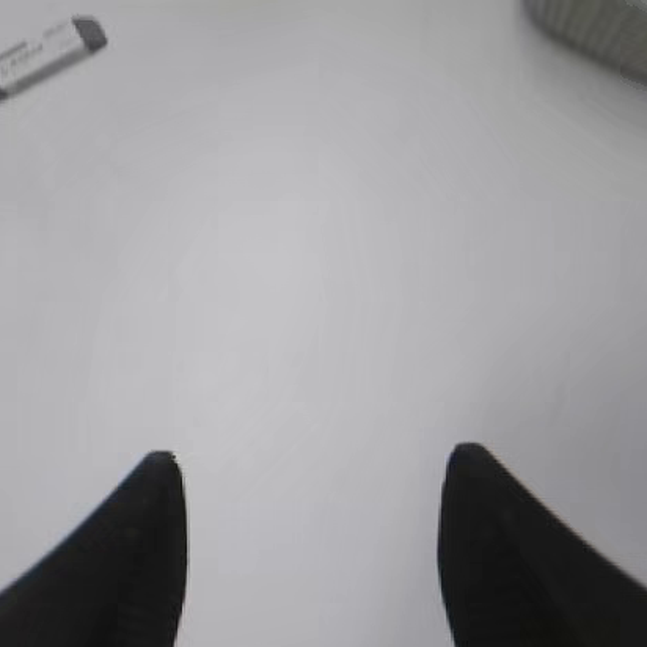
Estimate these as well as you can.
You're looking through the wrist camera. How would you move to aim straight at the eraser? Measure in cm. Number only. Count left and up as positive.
[+10.6, +5.4]

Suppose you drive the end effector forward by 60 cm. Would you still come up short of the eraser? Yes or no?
No.

